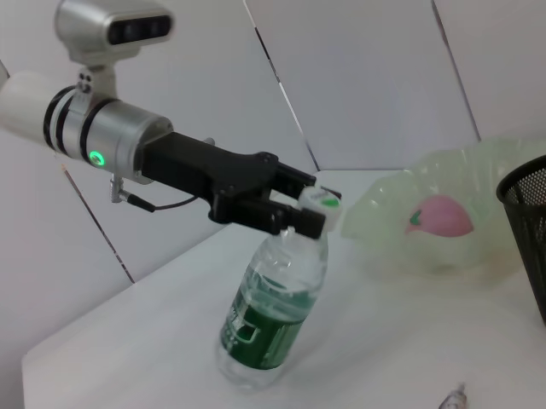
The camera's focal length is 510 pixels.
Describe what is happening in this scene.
A robot arm with a black gripper and a camera mounted on top is holding a clear plastic bottle by its neck, tilted over a pale surface. To the right are a translucent pale green scalloped container with a pink object in it and part of a black mesh container. Pale panels with dark seams stand in the background.
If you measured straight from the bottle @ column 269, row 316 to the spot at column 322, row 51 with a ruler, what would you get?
52.7 centimetres.
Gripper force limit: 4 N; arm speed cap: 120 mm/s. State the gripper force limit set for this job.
The gripper force limit is 4 N.
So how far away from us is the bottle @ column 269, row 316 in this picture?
37.1 centimetres.
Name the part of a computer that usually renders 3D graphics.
The graphics card (GPU)
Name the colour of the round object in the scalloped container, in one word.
Pink
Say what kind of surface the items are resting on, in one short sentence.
They are on a smooth white surface.
